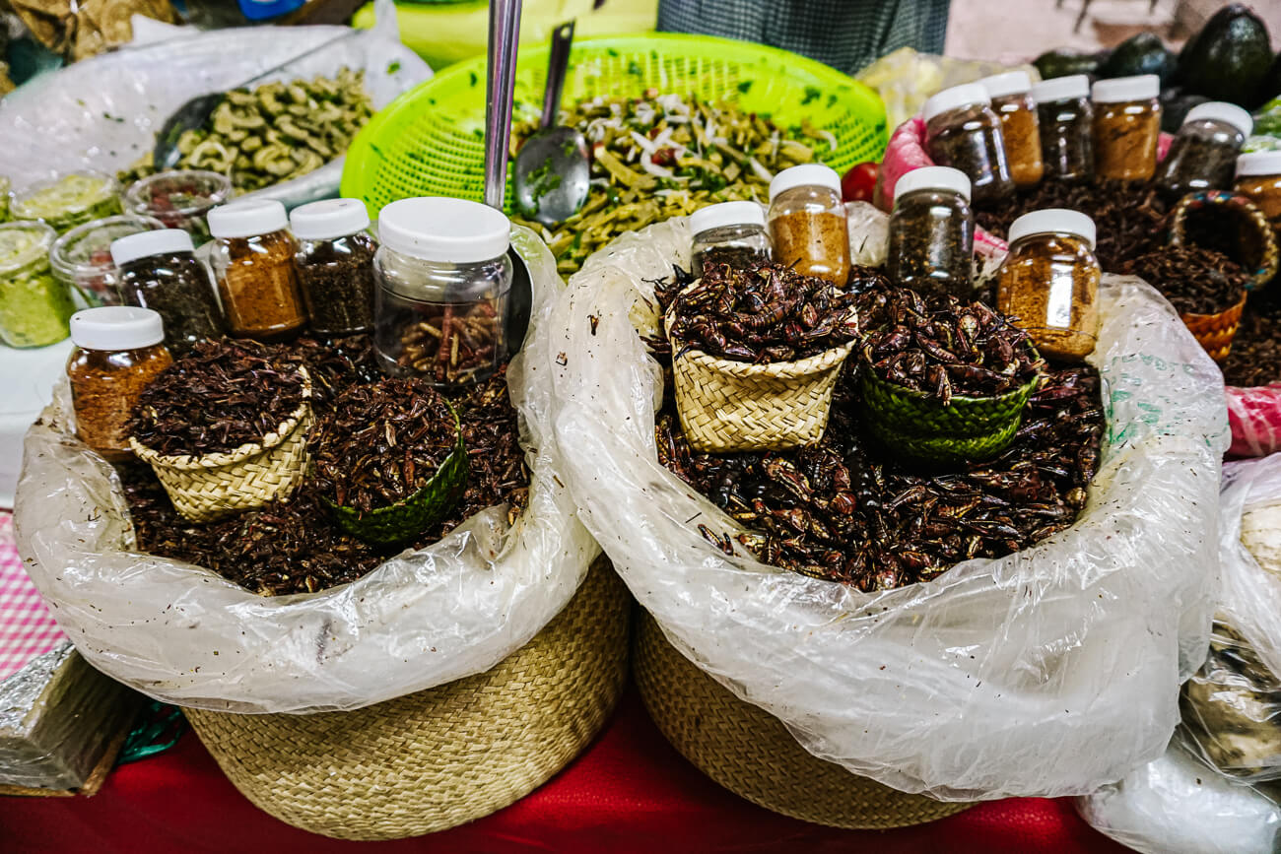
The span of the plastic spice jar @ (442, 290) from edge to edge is 8.9 cm.
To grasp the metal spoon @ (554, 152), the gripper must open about 6.5 cm.
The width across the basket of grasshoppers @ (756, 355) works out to 11.3 cm.
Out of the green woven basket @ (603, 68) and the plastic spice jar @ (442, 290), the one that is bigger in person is the green woven basket.
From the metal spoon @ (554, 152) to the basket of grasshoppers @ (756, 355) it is 45.9 cm.
